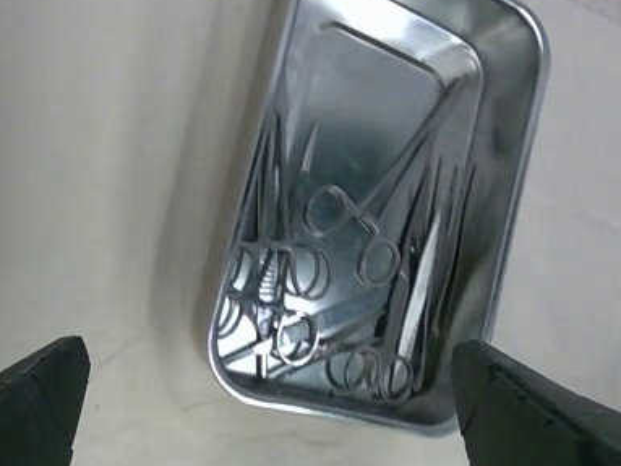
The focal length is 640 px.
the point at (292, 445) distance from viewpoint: 336 mm
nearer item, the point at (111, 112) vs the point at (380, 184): the point at (111, 112)
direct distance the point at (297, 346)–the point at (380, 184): 103 mm
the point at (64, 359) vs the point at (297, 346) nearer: the point at (64, 359)
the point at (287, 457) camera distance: 335 mm
